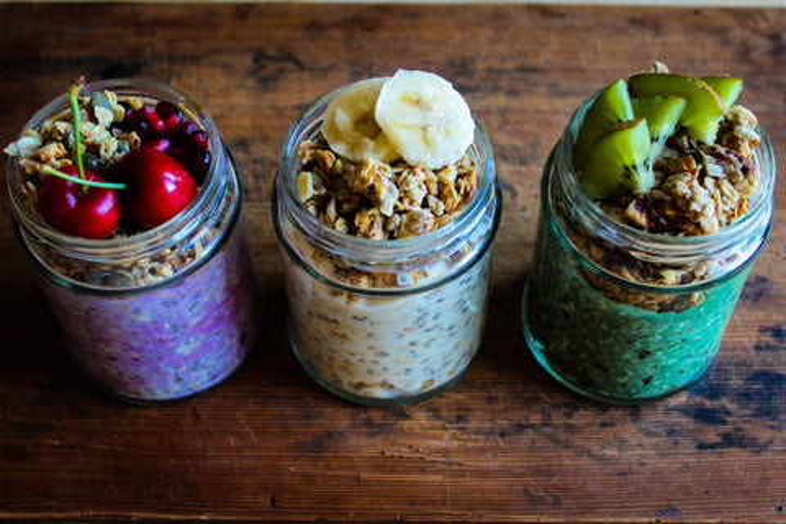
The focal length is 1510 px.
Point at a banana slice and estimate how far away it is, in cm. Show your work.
Position in the image: (424, 118)
Endpoints: (388, 81), (460, 156)
Span in the image = √((460 - 388)² + (156 - 81)²) = 104 px
Actual span ≈ 3.4 cm
Distance = focal length · actual span / span in the image = 1510 · 3.4 / 104 = 49.4 cm
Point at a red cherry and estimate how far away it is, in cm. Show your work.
Position in the image: (154, 185)
Endpoints: (131, 151), (174, 215)
Span in the image = √((174 - 131)² + (215 - 151)²) = 77 px
Actual span ≈ 2.5 cm
Distance = focal length · actual span / span in the image = 1510 · 2.5 / 77 = 49.0 cm
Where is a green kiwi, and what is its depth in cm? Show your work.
Position in the image: (688, 90)
Endpoints: (637, 74), (719, 121)
Span in the image = √((719 - 637)² + (121 - 74)²) = 95 px
Actual span ≈ 3.1 cm
Distance = focal length · actual span / span in the image = 1510 · 3.1 / 95 = 49.3 cm
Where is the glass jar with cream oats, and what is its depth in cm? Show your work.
Position in the image: (385, 262)
Endpoints: (352, 85), (408, 400)
Span in the image = √((408 - 352)² + (400 - 85)²) = 320 px
Actual span ≈ 10.6 cm
Distance = focal length · actual span / span in the image = 1510 · 10.6 / 320 = 50.0 cm
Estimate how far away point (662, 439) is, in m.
0.551
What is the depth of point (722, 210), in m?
0.482
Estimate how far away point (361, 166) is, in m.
0.482
